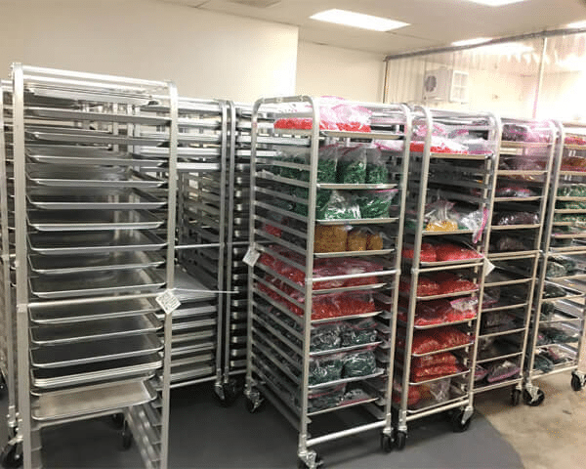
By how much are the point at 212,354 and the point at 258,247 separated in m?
0.77

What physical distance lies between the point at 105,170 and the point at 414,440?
2169mm

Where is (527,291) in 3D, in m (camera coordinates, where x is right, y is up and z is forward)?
(1.44, -0.35, 3.11)

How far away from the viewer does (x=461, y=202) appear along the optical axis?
2969 mm

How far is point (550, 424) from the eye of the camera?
3.08m

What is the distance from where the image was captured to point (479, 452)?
2.76 m

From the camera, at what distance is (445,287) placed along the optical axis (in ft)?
9.03

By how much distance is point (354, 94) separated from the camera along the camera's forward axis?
20.4ft

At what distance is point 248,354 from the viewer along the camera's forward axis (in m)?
3.00

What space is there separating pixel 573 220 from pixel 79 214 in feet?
9.39

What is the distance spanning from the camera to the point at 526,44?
480 centimetres

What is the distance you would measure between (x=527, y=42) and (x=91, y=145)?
159 inches

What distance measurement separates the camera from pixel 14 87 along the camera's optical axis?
1.63 metres

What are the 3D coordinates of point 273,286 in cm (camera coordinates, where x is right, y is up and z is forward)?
(-10, -28, 272)

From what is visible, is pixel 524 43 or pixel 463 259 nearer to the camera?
pixel 463 259

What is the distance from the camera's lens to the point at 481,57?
526cm

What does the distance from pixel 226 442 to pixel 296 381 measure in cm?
55

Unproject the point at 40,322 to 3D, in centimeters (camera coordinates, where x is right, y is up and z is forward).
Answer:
(-90, -32, 182)

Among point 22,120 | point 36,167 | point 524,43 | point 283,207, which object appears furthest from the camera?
point 524,43

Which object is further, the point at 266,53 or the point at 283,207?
the point at 266,53

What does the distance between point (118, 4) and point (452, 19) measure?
281cm

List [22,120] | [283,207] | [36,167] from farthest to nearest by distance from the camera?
[283,207]
[36,167]
[22,120]
